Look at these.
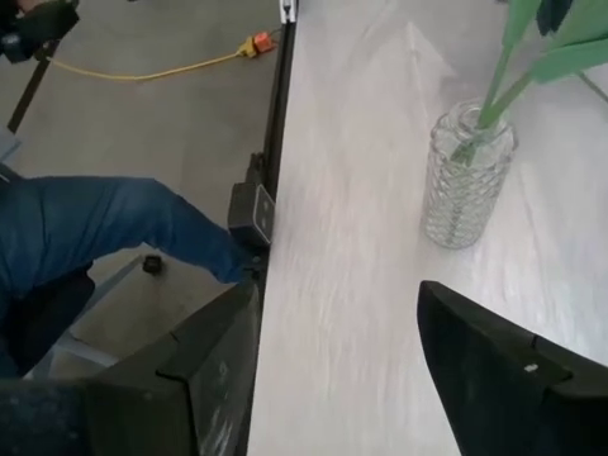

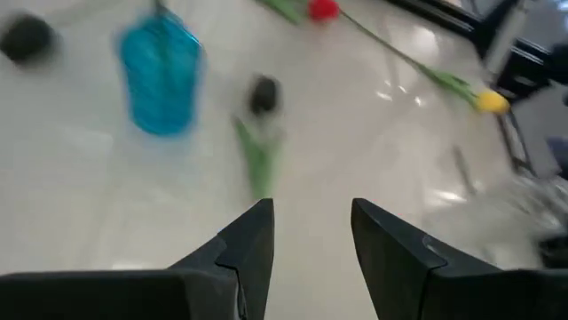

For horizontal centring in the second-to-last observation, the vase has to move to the left.
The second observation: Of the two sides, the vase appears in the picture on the left.
